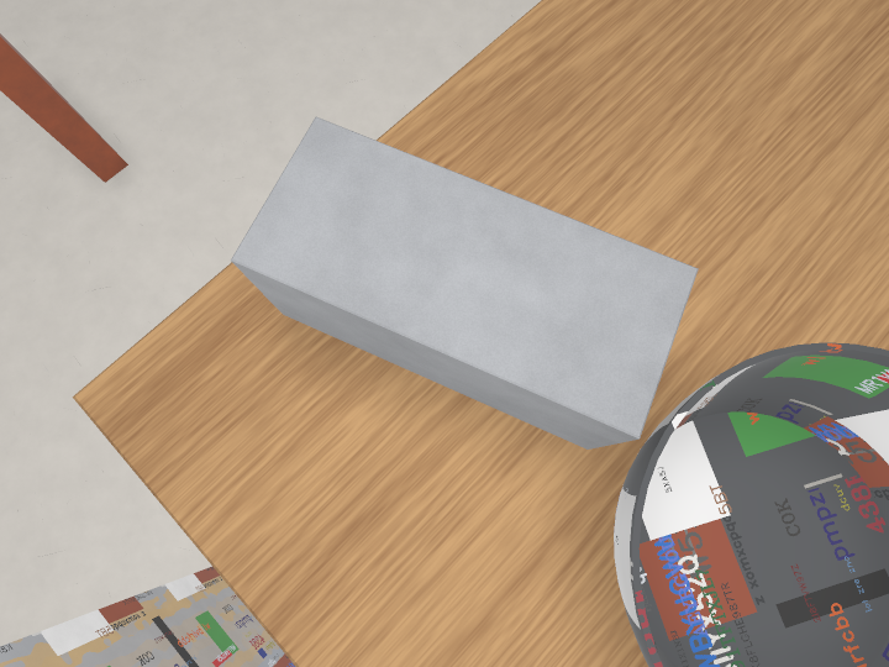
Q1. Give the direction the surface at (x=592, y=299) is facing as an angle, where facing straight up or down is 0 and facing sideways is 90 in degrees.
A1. 0 deg

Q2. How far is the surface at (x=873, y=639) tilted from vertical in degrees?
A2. 90 deg

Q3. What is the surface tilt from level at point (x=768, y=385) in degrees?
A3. 76 deg

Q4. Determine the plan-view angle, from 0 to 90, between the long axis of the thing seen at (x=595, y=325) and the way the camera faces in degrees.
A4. 67 deg

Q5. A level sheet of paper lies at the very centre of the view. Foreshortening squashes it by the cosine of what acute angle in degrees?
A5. 15 deg

